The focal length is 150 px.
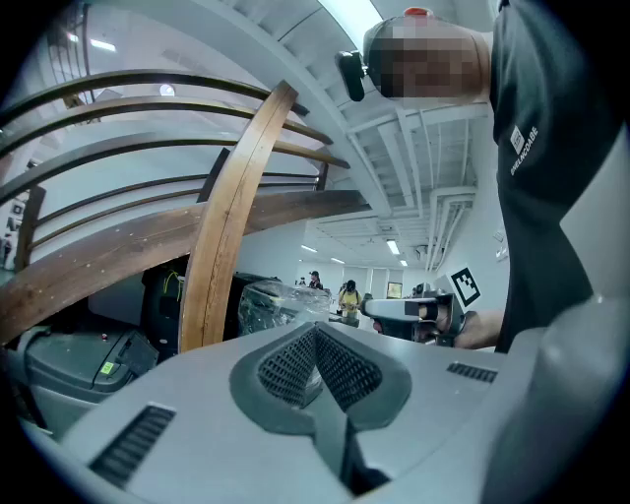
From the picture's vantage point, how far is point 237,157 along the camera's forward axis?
0.535m

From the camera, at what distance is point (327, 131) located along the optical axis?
1115mm

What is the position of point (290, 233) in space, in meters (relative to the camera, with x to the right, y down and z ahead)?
(-0.455, -0.311, 2.794)

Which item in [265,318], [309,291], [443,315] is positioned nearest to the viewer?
[443,315]

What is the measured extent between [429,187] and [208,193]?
3073mm

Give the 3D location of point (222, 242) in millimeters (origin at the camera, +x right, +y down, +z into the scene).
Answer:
(-342, -28, 503)

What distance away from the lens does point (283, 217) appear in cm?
94.9

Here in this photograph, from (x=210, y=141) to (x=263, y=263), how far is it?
2000 mm

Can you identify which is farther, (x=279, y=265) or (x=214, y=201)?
(x=279, y=265)

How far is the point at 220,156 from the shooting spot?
1.713 m

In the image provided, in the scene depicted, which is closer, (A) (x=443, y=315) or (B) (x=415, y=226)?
(A) (x=443, y=315)

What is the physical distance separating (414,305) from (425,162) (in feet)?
6.895

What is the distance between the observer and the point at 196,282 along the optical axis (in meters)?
0.425

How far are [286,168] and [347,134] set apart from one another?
1605 millimetres

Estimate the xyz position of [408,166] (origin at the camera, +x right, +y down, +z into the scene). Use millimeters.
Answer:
(1144, -1024, 1511)

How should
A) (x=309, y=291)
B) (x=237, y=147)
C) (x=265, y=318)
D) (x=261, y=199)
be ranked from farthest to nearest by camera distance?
(x=309, y=291)
(x=265, y=318)
(x=261, y=199)
(x=237, y=147)

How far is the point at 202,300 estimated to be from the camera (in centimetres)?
43.3

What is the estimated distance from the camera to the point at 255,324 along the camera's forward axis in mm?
966

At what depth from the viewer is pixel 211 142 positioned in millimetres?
492

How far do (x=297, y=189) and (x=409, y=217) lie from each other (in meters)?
2.067

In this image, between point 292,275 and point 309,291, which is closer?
point 309,291

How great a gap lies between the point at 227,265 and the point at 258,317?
0.629 m

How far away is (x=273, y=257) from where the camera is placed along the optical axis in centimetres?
247.2
